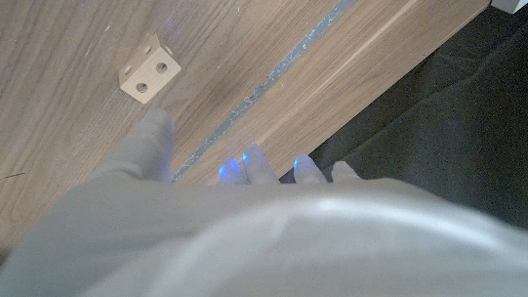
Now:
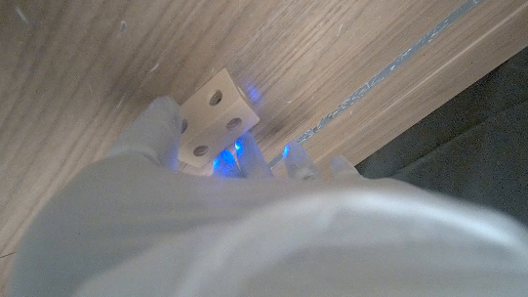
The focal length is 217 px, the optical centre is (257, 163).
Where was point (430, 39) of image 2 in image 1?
[330, 24]
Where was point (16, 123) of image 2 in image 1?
[24, 58]
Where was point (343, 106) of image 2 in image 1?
[271, 77]
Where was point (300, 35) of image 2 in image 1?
[207, 13]
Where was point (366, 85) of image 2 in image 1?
[286, 60]
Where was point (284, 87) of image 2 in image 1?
[209, 53]
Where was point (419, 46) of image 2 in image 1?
[321, 29]
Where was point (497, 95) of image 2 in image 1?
[429, 80]
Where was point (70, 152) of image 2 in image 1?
[58, 87]
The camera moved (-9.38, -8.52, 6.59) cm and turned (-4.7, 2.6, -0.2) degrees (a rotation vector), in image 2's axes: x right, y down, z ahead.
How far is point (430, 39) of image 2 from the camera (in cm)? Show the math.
Match in image 1: (330, 24)
Lens distortion: small, but non-square pixels can throw off triangulation
Depth by eye: about 23.1 cm
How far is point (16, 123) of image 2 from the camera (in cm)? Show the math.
Match in image 1: (24, 58)
Lens distortion: small, but non-square pixels can throw off triangulation
Depth by eye: about 11.6 cm
